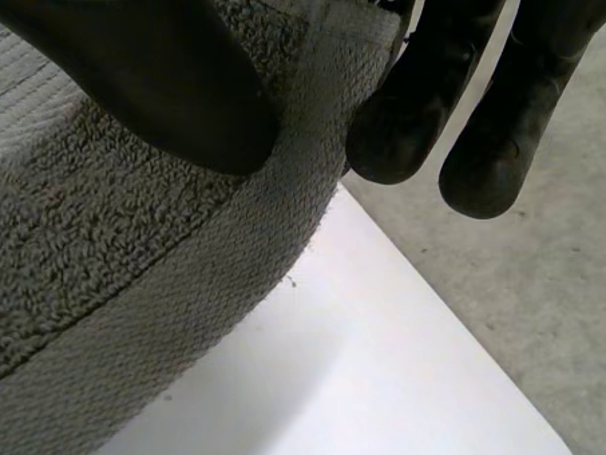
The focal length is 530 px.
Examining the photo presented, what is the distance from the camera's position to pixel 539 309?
18.97 inches

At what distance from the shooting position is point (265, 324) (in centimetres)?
31.6

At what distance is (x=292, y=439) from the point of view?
0.274 meters

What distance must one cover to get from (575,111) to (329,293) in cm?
26.7

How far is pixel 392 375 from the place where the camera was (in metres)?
0.369

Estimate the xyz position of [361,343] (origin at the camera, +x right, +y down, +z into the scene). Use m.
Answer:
(0.041, 0.081, 0.369)

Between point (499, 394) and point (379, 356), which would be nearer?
point (379, 356)

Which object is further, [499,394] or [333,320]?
[499,394]

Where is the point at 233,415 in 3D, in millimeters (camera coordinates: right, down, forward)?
(-34, 92, 259)

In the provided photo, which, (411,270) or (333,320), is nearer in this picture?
(333,320)

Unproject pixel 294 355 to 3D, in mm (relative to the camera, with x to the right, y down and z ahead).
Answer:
(-5, 76, 316)

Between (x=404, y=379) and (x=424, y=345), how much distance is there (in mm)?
60

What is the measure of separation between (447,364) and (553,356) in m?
0.125

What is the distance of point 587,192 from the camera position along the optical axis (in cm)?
45.0

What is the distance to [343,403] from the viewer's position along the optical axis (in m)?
0.316

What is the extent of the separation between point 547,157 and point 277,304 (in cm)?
28.5

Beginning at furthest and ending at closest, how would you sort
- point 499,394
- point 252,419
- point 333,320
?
point 499,394
point 333,320
point 252,419

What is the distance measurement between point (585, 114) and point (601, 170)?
0.164ft

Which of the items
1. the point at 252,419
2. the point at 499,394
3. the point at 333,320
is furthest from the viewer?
the point at 499,394

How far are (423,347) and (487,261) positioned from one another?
0.398 ft

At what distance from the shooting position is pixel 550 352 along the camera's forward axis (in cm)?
48.4

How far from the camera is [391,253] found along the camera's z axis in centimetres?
50.2

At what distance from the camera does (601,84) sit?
0.433m
